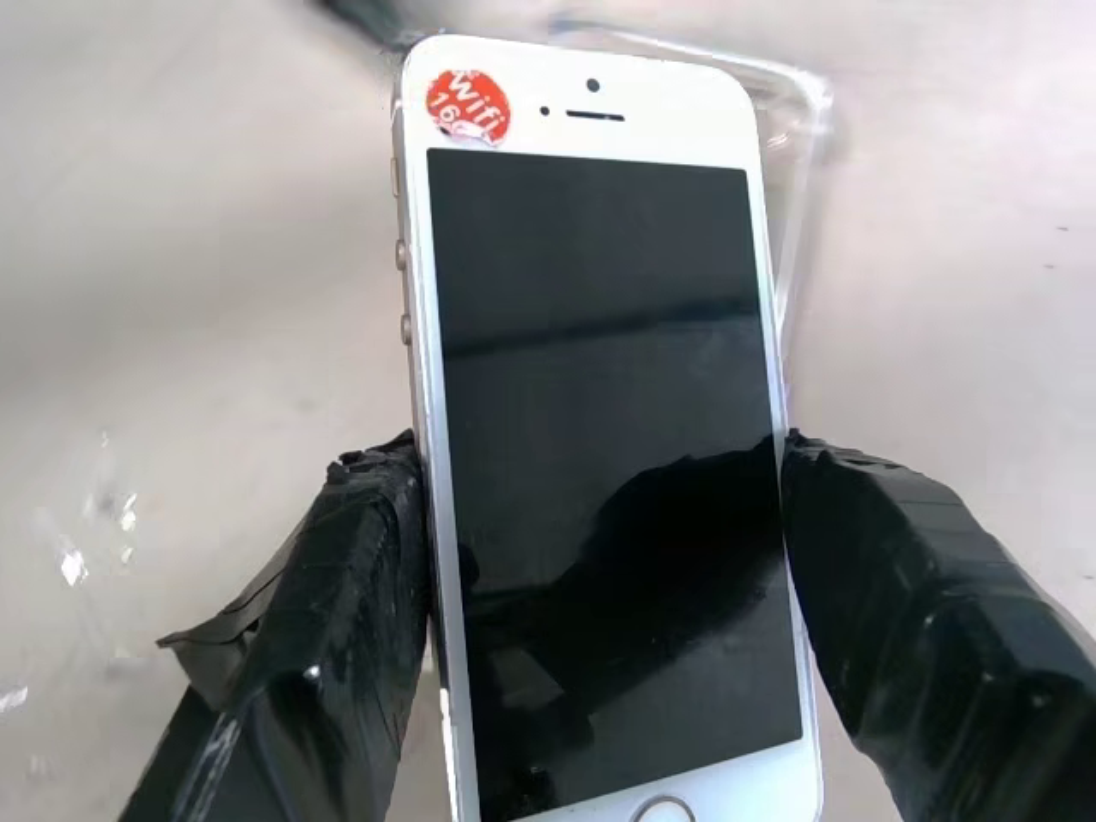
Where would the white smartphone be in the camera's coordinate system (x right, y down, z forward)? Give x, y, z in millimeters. [6, -23, 96]
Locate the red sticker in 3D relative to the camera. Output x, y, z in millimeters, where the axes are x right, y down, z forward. [-10, -43, 94]
